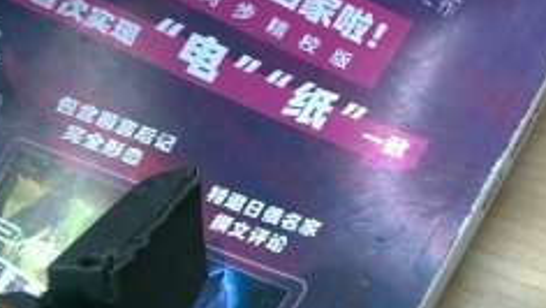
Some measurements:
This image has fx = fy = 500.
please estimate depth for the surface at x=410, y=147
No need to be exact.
It's 13 cm away.

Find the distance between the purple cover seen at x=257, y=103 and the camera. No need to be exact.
I'd estimate 14 cm.

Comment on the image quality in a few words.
Slightly blurry, with some glare.

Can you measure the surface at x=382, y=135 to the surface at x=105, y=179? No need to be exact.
That's roughly 7 cm.

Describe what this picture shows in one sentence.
A close-up of a glossy purple book or magazine cover with white Chinese text and pink banners lies on a light wooden surface, with a black gripper part in front of it.

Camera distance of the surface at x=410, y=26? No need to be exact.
It's 14 cm away.

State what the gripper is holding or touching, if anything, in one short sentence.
The black gripper part is over the printed cover and isn't visibly holding anything.

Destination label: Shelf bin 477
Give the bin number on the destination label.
Bin 477

